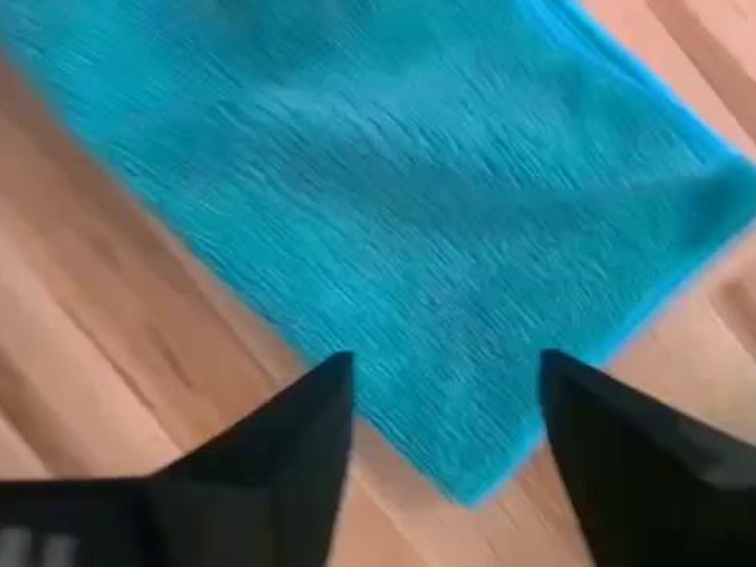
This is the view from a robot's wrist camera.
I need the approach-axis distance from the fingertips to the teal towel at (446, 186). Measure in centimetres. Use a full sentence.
The fingertips would come level with the teal towel at (446, 186) after a forward move of 7.7 cm.
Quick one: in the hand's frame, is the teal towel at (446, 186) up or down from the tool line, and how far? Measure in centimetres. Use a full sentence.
In the end effector's frame, the vertical correction needed to align with the teal towel at (446, 186) is 2.6 cm up.
